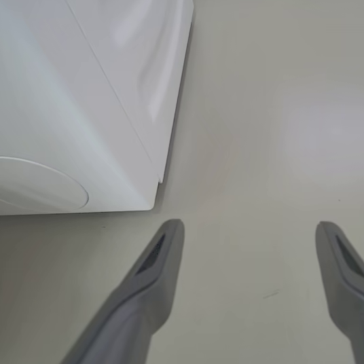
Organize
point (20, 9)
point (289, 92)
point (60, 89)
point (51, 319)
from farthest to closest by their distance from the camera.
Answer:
1. point (289, 92)
2. point (51, 319)
3. point (60, 89)
4. point (20, 9)

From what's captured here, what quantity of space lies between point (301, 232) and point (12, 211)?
1.039ft

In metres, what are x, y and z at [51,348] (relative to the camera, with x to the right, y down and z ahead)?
(-0.121, 0.156, 0.338)

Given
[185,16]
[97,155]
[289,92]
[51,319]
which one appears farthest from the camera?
[185,16]

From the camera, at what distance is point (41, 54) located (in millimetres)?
206

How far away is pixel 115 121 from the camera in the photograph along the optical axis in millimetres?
287

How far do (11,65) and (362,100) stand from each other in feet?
1.25

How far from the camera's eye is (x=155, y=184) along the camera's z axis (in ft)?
1.22

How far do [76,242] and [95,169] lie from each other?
0.419 ft

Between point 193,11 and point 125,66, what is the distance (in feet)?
1.22

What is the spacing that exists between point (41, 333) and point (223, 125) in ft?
0.99

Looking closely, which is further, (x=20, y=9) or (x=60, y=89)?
(x=60, y=89)

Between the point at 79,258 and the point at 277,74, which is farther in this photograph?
the point at 277,74

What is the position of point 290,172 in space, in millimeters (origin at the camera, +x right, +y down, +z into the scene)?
(123, -10, 372)

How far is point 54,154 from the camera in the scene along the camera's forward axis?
11.54 inches

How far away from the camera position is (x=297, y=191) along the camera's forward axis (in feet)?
1.17

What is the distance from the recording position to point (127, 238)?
1.254ft

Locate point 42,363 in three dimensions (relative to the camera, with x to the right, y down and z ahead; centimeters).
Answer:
(-12.6, 16.7, 33.3)

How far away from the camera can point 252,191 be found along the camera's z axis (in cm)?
37.2

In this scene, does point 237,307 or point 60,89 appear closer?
point 60,89

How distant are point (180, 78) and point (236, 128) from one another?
118mm

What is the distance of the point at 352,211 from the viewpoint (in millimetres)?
326

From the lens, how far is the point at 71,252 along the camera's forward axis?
392mm
